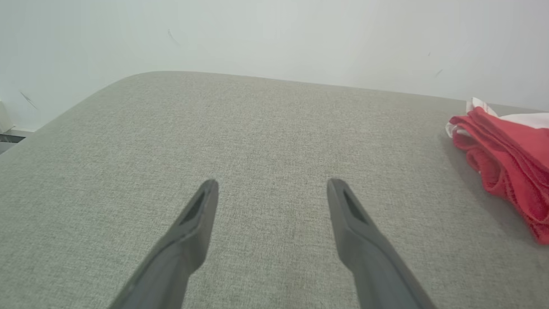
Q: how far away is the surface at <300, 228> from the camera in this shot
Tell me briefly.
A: The surface at <300, 228> appears at a camera distance of 19.8 centimeters.
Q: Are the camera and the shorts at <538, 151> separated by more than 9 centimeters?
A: Yes
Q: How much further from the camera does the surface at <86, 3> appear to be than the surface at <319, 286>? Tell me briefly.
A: Measured from the camera, the surface at <86, 3> sits behind the surface at <319, 286> by 41.7 centimeters.
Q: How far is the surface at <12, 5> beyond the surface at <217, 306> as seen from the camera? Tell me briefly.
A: Depth-wise, the surface at <12, 5> exceeds the surface at <217, 306> by 43.4 centimeters.
